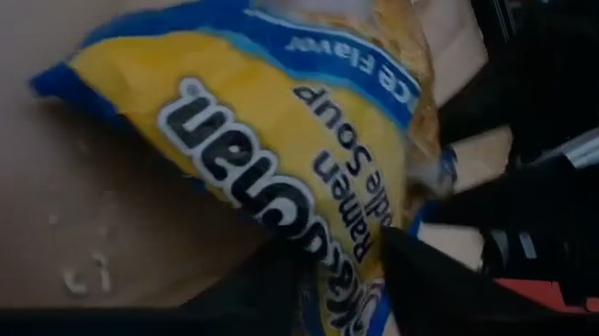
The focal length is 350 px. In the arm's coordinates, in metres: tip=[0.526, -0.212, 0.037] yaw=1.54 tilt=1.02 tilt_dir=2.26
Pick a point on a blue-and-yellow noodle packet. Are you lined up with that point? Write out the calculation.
Blue-and-yellow noodle packet: at (267, 78)
Where the gripper would land if it went straight down: (283, 246)
Error right in the picture: about -0.042 m
Error up in the picture: about 0.035 m
Picture right, in the arm's axes = (cos(yaw), sin(yaw)) = (cos(1.54), sin(1.54)) = (0.031, 1.000)
Picture up, in the arm's axes = (-sin(yaw), cos(yaw)) = (-1.000, 0.031)
Move = error right * picture right + error up * picture up = -0.042 * (0.031, 1.000) + 0.035 * (-1.000, 0.031) = (-0.036, -0.041) m
Goal = tip + move = (0.526, -0.212) + (-0.036, -0.041) = (0.490, -0.253) m
Distance to move = sqrt((-0.036)^2 + (-0.041)^2) = 0.055 m
Lined up (within 0.02 m)? 0.055 >= 0.02, so no
